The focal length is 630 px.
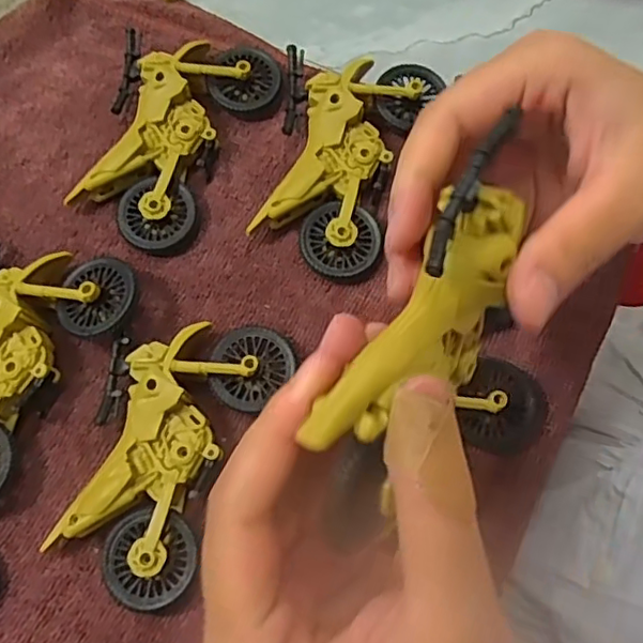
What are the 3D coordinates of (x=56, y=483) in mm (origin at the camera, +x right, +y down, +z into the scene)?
(-111, 67, 263)

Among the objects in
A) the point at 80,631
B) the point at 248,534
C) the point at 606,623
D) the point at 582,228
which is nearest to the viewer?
the point at 248,534

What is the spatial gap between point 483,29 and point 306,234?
0.163 metres

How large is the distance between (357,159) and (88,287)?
13.3 centimetres

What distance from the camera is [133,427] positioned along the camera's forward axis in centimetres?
25.5

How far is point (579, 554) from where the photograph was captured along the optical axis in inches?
12.47

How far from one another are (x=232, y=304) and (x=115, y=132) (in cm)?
11.2

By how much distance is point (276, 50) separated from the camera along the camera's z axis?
0.337 meters

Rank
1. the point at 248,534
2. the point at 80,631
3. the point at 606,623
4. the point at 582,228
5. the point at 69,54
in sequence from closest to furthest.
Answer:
the point at 248,534, the point at 582,228, the point at 80,631, the point at 606,623, the point at 69,54

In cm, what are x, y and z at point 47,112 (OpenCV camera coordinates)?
(-14.0, -10.6, 31.9)

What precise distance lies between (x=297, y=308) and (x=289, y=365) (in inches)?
1.09

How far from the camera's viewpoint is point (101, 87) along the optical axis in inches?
12.74

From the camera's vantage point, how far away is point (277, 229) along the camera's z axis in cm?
29.9

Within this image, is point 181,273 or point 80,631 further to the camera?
point 181,273

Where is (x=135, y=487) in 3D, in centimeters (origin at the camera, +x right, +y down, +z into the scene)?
(-7.3, 6.5, 24.7)

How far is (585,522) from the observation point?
1.056 ft

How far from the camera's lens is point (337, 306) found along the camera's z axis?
28.9 cm

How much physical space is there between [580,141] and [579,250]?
0.129 ft

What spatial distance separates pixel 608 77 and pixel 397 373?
11.2cm

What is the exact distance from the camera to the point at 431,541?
0.132 metres

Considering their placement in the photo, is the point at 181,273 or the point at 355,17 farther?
the point at 355,17

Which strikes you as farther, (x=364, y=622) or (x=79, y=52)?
(x=79, y=52)

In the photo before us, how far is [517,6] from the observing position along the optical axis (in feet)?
1.150
